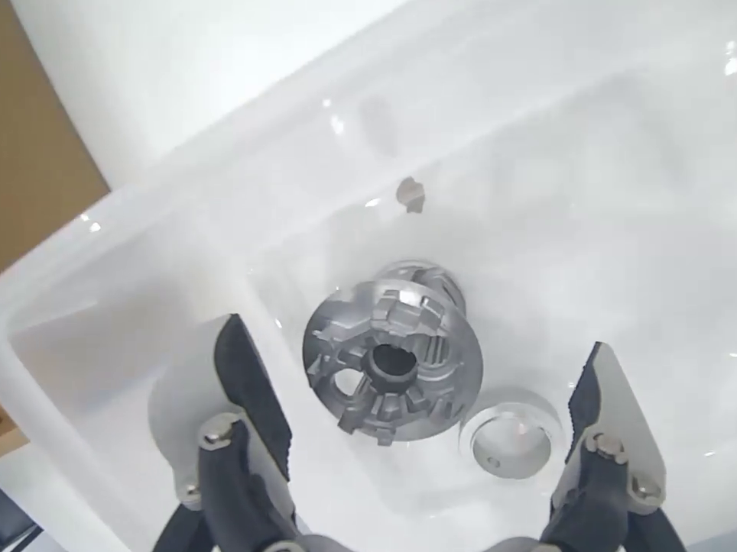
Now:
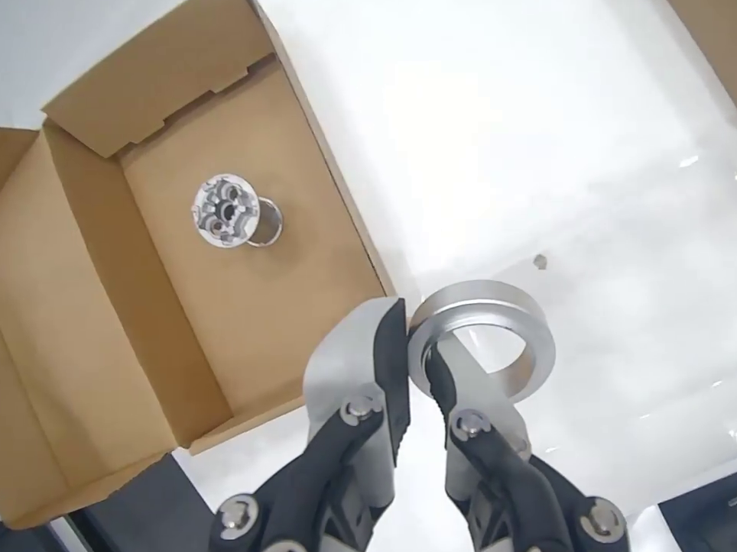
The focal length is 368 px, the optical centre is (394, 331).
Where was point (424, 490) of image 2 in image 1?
hidden
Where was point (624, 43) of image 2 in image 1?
out of view
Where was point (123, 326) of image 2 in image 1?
out of view
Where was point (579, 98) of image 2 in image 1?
out of view
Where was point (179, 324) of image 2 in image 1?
out of view
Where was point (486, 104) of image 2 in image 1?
out of view
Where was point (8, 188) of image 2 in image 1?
out of view
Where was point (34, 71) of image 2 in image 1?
out of view
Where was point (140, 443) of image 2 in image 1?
out of view
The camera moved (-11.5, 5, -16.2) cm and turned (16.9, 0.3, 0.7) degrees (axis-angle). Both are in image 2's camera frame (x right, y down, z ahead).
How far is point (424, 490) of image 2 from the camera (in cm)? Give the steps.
Match in image 1: hidden, so can't triangulate
Estimated depth ≈ 36.0 cm
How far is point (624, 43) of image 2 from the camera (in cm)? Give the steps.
Match in image 1: out of view, so can't triangulate
Estimated depth ≈ 28.2 cm
